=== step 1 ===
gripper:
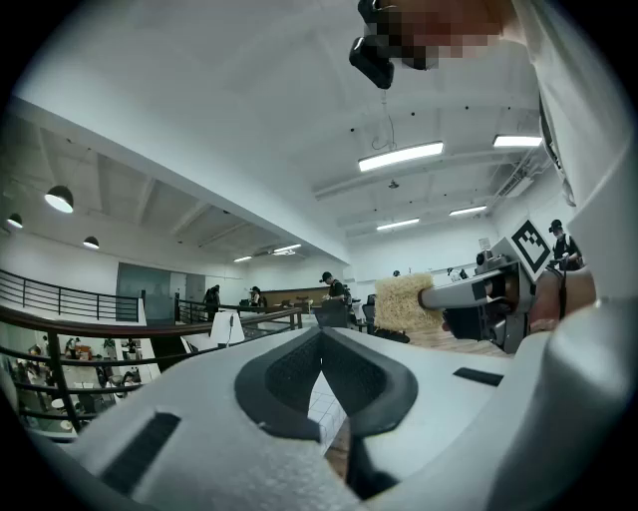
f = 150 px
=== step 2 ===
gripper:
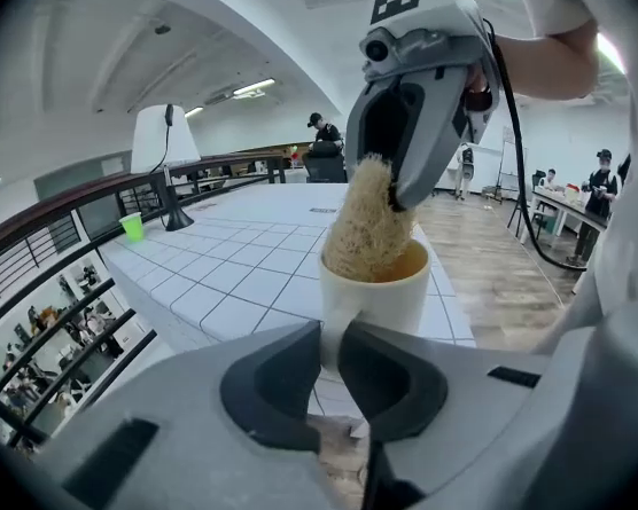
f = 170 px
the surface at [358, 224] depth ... 0.1m.
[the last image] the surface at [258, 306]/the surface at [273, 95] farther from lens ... The surface at [273, 95].
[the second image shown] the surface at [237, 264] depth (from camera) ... 0.3m.
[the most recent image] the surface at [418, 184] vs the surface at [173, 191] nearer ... The surface at [418, 184].
